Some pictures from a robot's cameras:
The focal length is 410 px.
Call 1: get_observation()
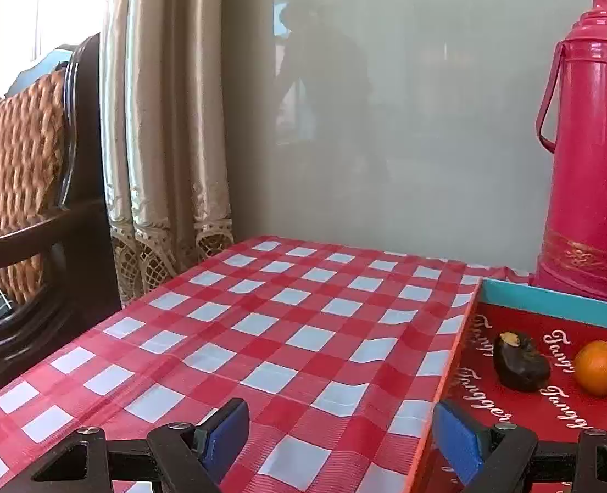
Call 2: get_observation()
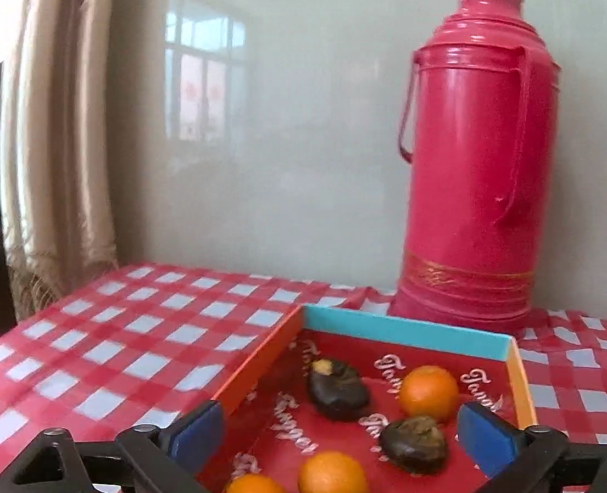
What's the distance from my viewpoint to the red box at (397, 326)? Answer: 11.5 inches
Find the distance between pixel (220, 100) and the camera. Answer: 21.5 inches
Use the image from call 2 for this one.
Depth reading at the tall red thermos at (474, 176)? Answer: 12.8 inches
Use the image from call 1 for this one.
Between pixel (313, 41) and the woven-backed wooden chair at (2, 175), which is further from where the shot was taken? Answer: The woven-backed wooden chair at (2, 175)
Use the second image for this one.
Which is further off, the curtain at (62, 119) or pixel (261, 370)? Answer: The curtain at (62, 119)
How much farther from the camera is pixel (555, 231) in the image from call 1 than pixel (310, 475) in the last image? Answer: 7.5 inches
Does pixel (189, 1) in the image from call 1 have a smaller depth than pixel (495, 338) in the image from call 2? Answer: No
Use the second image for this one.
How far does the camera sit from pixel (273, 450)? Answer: 9.1 inches
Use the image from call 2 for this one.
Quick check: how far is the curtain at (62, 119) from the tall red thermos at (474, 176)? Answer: 22.5 inches
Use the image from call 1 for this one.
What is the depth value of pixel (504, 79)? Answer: 17.4 inches
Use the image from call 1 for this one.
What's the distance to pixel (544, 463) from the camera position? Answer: 2.9 inches
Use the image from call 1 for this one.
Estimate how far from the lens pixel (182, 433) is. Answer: 3.7 inches
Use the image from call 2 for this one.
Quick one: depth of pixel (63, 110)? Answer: 20.9 inches
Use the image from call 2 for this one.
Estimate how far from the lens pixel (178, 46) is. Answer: 21.6 inches
